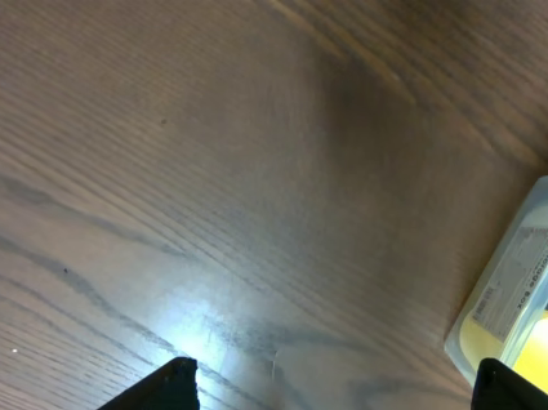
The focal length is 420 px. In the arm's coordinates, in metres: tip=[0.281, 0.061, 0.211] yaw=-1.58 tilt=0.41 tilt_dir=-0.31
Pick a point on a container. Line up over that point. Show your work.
Container: at (520, 279)
Spot straight below the gripper: (291, 257)
Gap right in the picture ~ 0.144 m
Gap up in the picture ~ -0.007 m
Picture right, in the arm's axes = (cos(yaw), sin(yaw)) = (cos(-1.58), sin(-1.58)) = (-0.009, -1.000)
Picture up, in the arm's axes = (-sin(yaw), cos(yaw)) = (1.000, -0.009)
Move = gap right * picture right + gap up * picture up = 0.144 * (-0.009, -1.000) + (-0.007) * (1.000, -0.009) = (-0.008, -0.144) m
New position = tip + move = (0.281, 0.061) + (-0.008, -0.144) = (0.273, -0.083) m
Length of the move = sqrt((-0.008)**2 + (-0.144)**2) = 0.144 m
Lined up before the move (within 0.02 m)? 0.144 >= 0.02, so no
